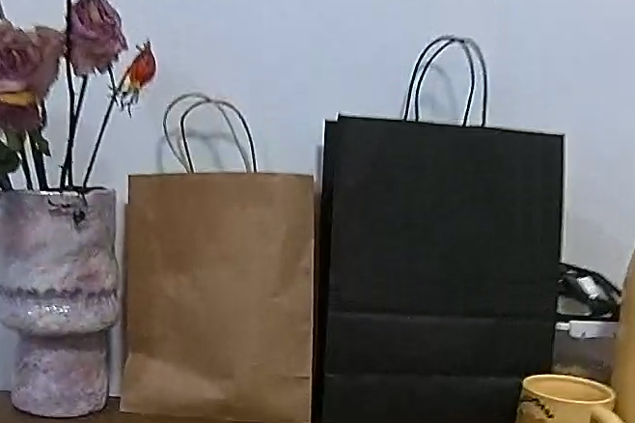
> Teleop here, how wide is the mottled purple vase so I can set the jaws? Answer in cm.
12.2
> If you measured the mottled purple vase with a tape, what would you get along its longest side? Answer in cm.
23.8
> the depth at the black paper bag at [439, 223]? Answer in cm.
70.8
